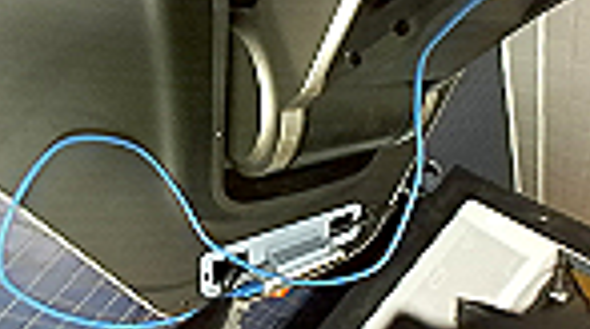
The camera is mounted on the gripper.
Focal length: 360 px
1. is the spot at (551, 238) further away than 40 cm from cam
Yes
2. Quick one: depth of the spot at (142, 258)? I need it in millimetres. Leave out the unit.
307
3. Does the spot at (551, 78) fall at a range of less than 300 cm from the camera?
Yes
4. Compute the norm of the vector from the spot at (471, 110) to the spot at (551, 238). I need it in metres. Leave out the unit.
0.579
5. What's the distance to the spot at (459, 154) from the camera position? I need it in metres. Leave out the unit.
1.392
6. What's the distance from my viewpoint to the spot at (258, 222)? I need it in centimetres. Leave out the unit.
37.4
